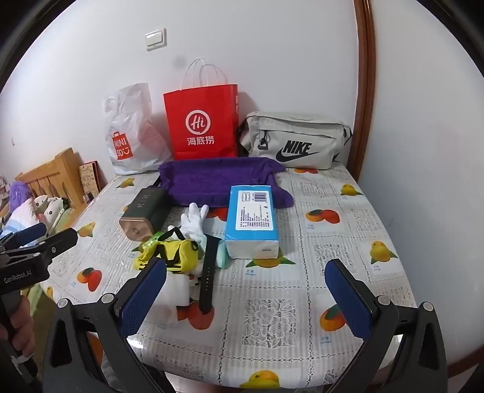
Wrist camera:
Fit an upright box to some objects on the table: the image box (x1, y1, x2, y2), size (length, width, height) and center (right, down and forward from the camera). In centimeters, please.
blue and white box: [225, 185, 279, 259]; [14.8, 8.8, 6.0]; [2.0, 4.9, 36.4] cm

